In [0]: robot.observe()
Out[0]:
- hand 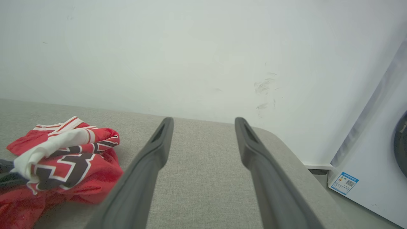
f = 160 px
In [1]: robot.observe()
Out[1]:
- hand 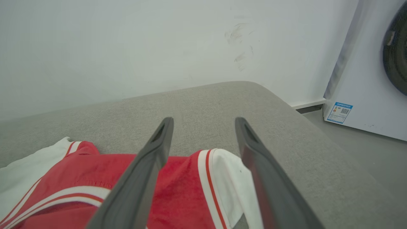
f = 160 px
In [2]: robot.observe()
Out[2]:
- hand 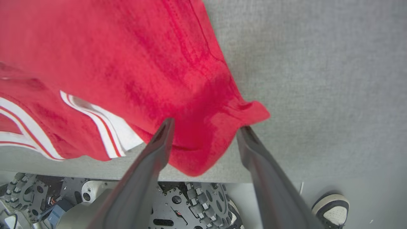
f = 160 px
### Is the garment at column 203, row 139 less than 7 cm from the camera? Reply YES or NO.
NO

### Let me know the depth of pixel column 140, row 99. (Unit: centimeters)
13 cm

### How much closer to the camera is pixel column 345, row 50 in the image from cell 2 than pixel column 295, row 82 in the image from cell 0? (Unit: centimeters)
53 cm

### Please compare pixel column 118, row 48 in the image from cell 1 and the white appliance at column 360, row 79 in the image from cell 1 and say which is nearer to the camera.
pixel column 118, row 48 in the image from cell 1

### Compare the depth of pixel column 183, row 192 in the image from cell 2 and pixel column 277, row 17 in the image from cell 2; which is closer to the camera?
pixel column 277, row 17 in the image from cell 2

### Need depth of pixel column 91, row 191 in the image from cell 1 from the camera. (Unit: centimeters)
15 cm

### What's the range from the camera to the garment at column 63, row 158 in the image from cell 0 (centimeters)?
17 cm

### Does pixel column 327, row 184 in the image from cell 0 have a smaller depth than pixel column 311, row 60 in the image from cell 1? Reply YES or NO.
NO

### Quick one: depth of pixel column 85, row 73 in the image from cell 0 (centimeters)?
57 cm

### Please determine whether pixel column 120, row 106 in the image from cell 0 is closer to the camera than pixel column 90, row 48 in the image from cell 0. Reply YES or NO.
NO

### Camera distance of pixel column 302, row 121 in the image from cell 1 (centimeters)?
32 cm

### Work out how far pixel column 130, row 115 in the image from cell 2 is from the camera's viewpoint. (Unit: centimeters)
13 cm

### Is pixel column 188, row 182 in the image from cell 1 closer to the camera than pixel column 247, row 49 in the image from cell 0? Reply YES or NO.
YES

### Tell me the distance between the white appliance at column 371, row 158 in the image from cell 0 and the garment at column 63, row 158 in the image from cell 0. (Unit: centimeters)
104 cm

